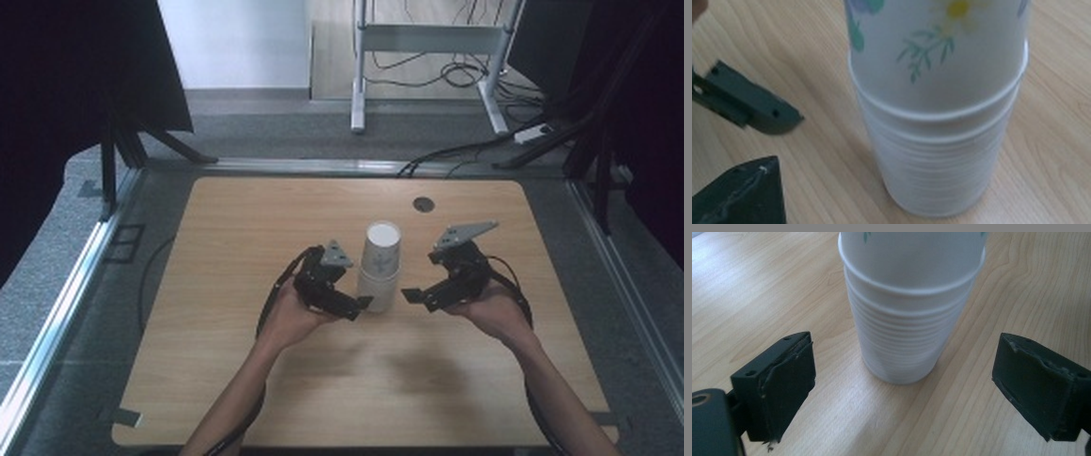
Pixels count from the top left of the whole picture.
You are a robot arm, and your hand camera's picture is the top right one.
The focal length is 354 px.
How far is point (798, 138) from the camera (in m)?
0.259
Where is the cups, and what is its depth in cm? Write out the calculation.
Location: (940, 117)
Edges: (855, 86), (1018, 86)
Apparent size = 1018 − 855 = 163 px
Physical size ≈ 6.3 cm
Distance from the camera = focal length × physical size / apparent size = 354 × 6.3 / 163 = 13.7 cm
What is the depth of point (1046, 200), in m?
0.224
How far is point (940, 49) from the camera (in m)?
0.105
